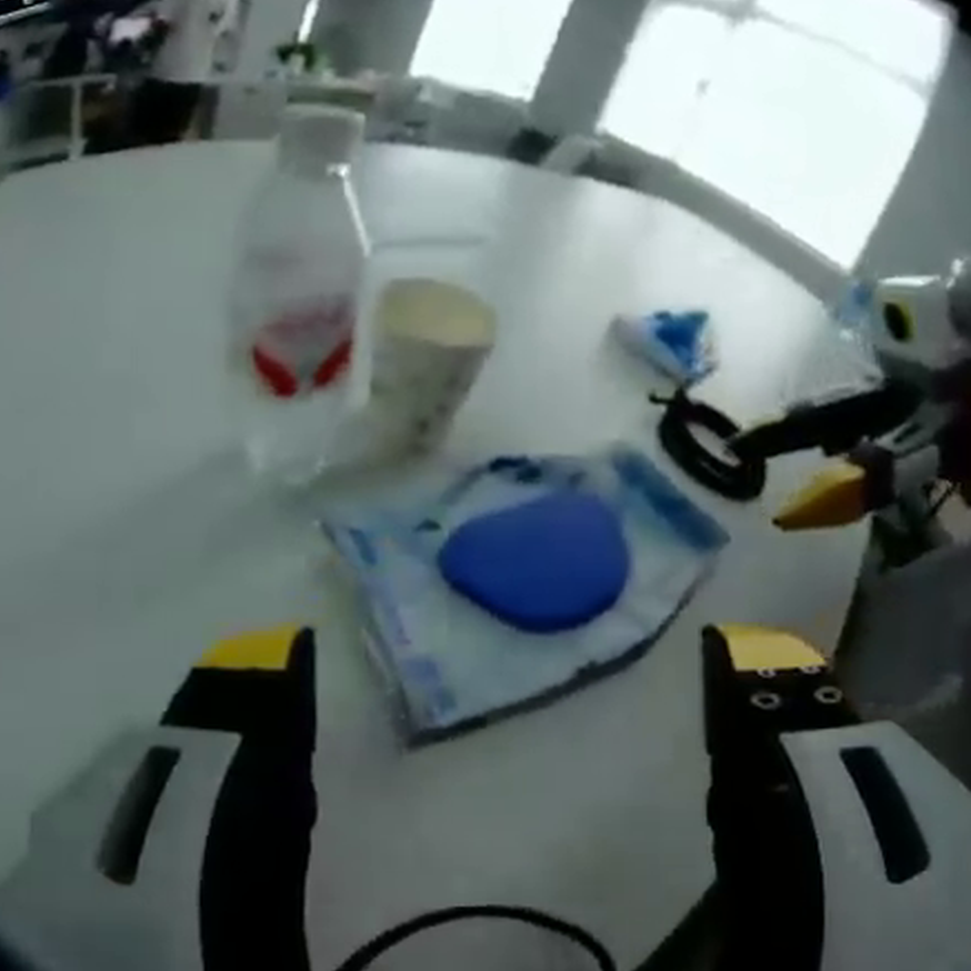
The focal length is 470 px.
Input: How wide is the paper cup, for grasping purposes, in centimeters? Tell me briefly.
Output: Edge to edge, the paper cup spans 5.3 centimeters.
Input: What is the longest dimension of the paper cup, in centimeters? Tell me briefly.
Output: Based on the photo, the length of the paper cup is estimated at 10.0 centimeters.
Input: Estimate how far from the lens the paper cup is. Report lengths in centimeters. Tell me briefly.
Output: Relative to the camera, the paper cup sits at a depth of 24.3 centimeters.
